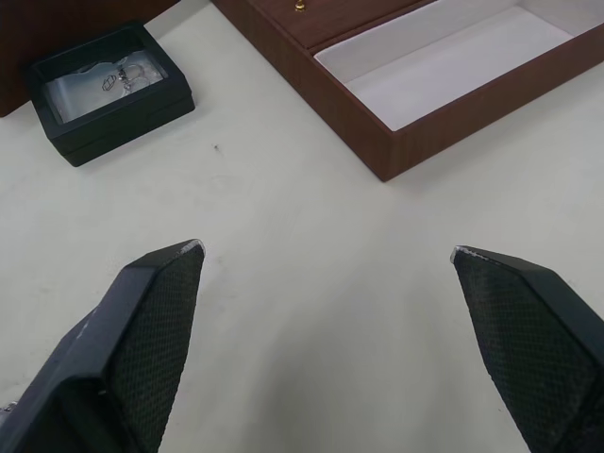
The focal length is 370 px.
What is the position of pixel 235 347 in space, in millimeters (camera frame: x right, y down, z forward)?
(-21, 39, 122)

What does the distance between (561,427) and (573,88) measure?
189 mm

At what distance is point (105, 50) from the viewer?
0.674 ft

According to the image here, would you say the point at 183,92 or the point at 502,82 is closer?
the point at 502,82

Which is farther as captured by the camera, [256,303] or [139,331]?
[256,303]

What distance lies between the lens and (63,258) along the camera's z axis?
0.476ft

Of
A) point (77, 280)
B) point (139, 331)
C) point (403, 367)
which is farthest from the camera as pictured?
point (77, 280)

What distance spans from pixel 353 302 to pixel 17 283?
0.419ft

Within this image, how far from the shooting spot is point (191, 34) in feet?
0.750

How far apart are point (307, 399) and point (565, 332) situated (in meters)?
0.076

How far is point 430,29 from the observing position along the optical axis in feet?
0.650

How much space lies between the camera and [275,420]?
111mm

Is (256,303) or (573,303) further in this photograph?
(256,303)

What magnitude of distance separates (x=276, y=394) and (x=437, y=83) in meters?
0.168

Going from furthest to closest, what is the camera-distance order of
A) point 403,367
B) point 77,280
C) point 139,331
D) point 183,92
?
point 183,92 → point 77,280 → point 403,367 → point 139,331

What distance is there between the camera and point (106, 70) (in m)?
0.203

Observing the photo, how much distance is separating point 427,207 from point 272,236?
2.57 inches

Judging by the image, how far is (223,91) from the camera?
7.84 inches

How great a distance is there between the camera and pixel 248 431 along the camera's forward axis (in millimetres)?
110

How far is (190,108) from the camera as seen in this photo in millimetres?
191

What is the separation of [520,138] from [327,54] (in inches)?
3.91

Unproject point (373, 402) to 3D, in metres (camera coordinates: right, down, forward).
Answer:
(0.023, 0.053, 0.112)

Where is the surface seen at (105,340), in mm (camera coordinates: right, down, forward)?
(-31, 18, 59)
